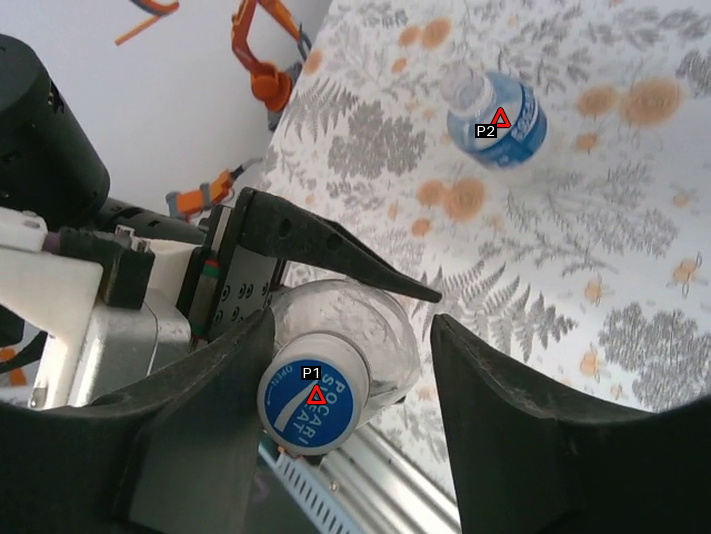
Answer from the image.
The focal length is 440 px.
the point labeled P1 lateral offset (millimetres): 9 to the left
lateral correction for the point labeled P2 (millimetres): 100 to the right
